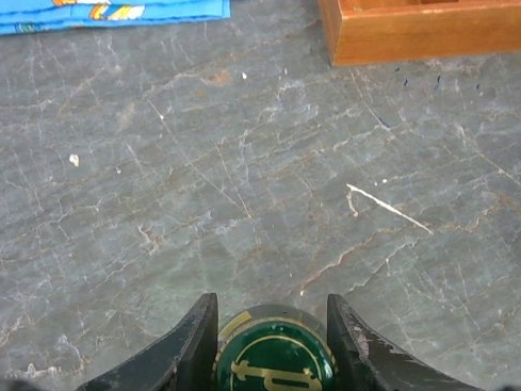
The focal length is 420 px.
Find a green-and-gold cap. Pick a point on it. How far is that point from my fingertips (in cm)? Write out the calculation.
Where the fingertips would meet: pixel (274, 303), depth ≈ 14.9 cm
Green-and-gold cap: pixel (276, 368), depth ≈ 10.1 cm
Forward = object depth − fingertip depth = 10.1 − 14.9 = -4.8 cm
Right of the fingertips ≈ 0.1 cm
Down from the fingertips ≈ 1.0 cm
Straight-line distance = √(forward² + right² + down²) = √((-4.8)² + 0.1² + 1.0²) = 4.9 cm
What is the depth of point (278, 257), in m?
0.28
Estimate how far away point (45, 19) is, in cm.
33.2
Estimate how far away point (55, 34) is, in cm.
33.7
